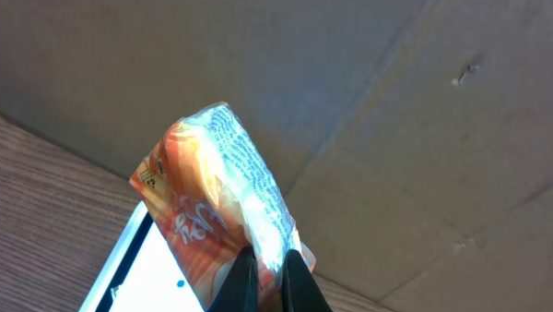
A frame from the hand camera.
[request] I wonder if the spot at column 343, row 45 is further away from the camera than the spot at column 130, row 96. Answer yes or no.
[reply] no
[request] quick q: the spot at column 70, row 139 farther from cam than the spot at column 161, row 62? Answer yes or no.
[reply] yes
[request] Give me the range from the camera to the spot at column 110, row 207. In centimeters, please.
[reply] 26.0 cm
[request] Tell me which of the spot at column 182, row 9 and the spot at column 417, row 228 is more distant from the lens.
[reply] the spot at column 417, row 228
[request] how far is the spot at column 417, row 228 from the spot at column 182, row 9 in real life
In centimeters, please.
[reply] 24.8 cm
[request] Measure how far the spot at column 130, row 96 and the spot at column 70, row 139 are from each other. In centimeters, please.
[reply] 9.3 cm
